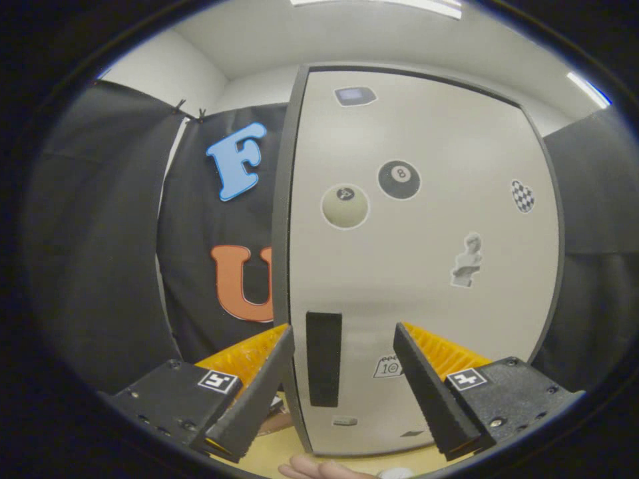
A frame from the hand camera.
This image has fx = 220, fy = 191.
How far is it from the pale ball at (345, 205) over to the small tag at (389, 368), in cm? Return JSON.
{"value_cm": 19.4}
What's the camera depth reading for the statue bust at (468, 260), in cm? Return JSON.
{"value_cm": 18.2}
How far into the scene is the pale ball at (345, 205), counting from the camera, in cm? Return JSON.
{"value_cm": 19.2}
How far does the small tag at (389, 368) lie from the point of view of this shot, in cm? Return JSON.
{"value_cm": 18.0}
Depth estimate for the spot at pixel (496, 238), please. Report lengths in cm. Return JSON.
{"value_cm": 18.0}
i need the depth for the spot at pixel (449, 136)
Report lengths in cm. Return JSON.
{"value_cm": 18.9}
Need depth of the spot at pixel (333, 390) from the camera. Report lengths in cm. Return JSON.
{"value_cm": 18.2}
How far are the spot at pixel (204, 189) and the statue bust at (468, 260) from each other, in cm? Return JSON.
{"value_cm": 80.4}
